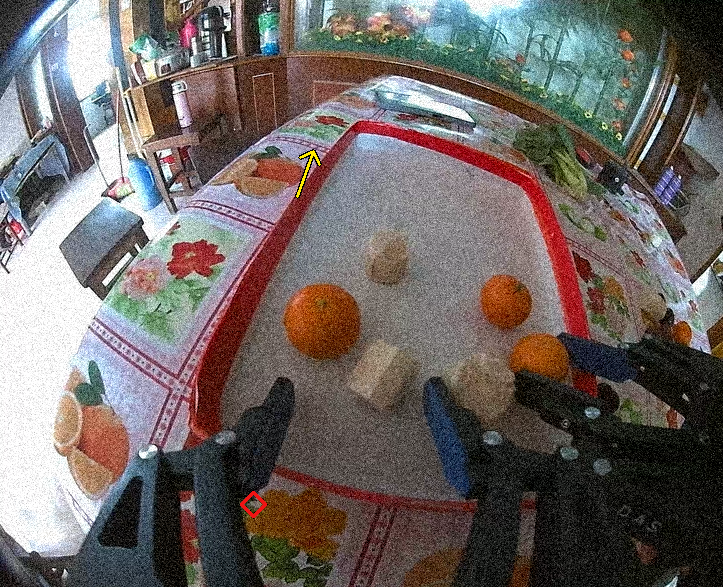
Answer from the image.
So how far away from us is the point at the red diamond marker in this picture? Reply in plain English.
Roughly 10.0 cm.
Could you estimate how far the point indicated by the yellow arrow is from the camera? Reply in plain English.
23.9 cm, roughly.
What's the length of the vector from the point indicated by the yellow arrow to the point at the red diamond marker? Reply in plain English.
~28.4 cm
